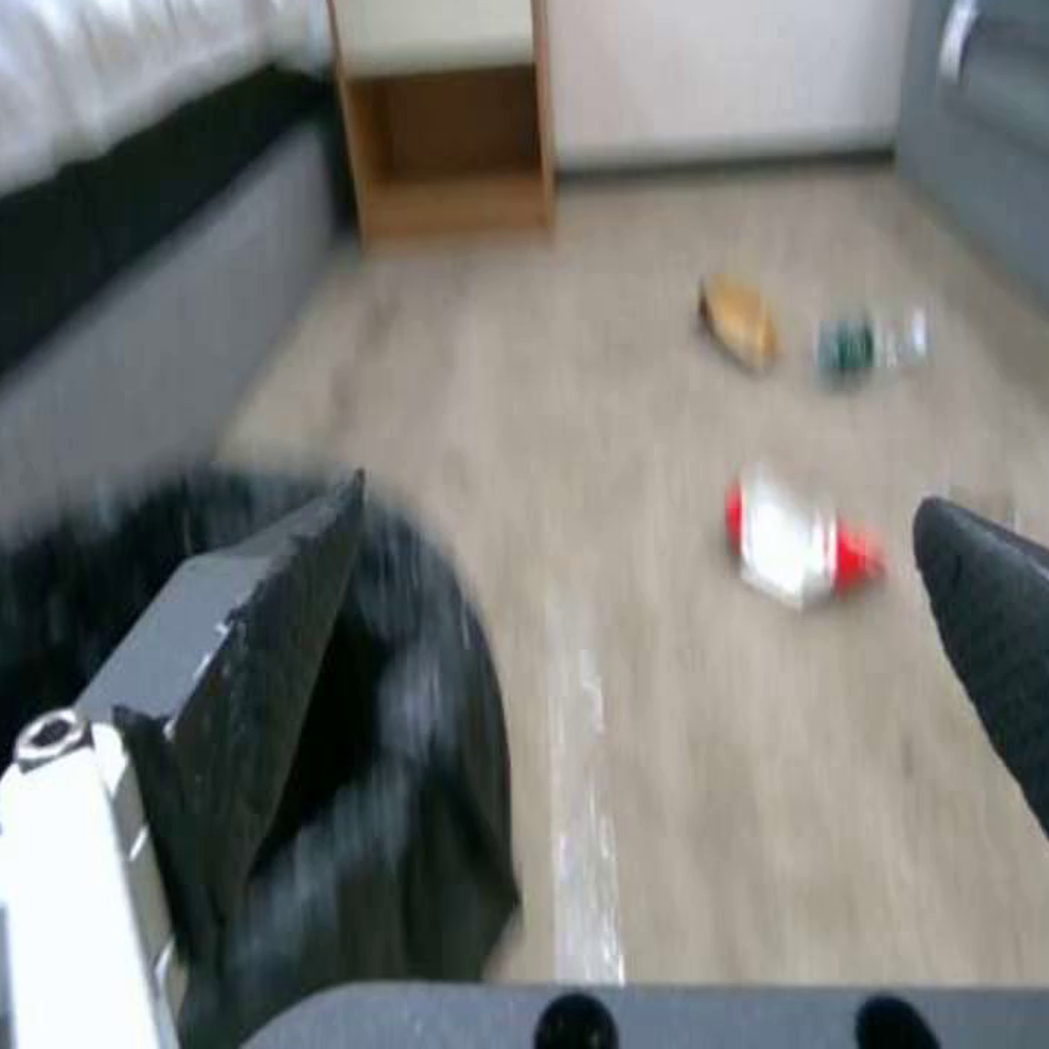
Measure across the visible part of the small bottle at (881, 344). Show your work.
Real size ≈ 17.1 cm
Edges: (814, 355), (928, 338)
Size in the image = √((928 - 814)² + (355 - 338)²) = 115 px
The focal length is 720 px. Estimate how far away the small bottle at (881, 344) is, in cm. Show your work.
Depth = focal length · real size / size in the image = 720 · 17.1 / 115 = 107.1 cm
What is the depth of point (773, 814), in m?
0.55
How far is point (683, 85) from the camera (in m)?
1.68
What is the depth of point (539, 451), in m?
0.92
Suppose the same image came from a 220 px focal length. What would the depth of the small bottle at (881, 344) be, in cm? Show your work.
Depth = focal length · real size / size in the image = 220 · 17.1 / 115 = 32.7 cm
